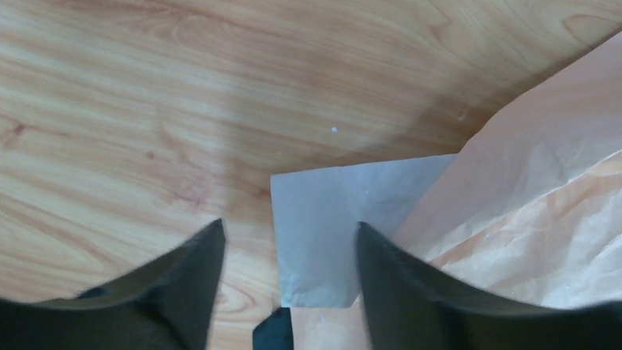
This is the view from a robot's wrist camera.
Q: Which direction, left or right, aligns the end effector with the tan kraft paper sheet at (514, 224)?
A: The tan kraft paper sheet at (514, 224)? right.
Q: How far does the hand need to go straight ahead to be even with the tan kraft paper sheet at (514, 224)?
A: 8 mm ahead.
